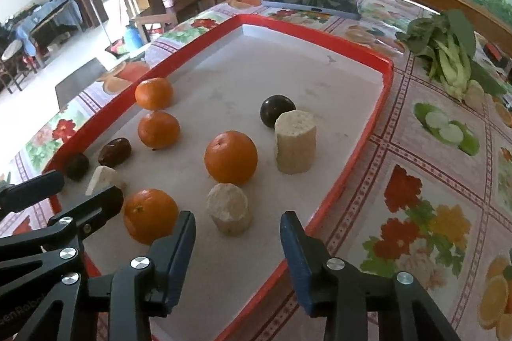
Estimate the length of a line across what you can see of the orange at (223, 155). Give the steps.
Real span ≈ 3.4 cm
Edges: (204, 153), (257, 161)
Apparent span = √((257 - 204)² + (161 - 153)²) = 54 px
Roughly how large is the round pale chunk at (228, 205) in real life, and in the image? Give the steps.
Real span ≈ 3.3 cm
Edges: (216, 185), (243, 231)
Apparent span = √((243 - 216)² + (231 - 185)²) = 53 px
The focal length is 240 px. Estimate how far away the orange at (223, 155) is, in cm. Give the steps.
Distance from the camera = focal length × real span / apparent span = 240 × 3.4 / 54 = 15.1 cm
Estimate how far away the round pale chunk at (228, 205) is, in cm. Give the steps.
Distance from the camera = focal length × real span / apparent span = 240 × 3.3 / 53 = 14.9 cm
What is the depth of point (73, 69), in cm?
205.4
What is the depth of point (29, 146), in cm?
22.6
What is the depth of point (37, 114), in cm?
170.7
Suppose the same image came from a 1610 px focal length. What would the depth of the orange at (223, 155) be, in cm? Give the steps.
Distance from the camera = focal length × real span / apparent span = 1610 × 3.4 / 54 = 101.4 cm
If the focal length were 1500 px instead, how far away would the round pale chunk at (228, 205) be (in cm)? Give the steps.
Distance from the camera = focal length × real span / apparent span = 1500 × 3.3 / 53 = 93.4 cm
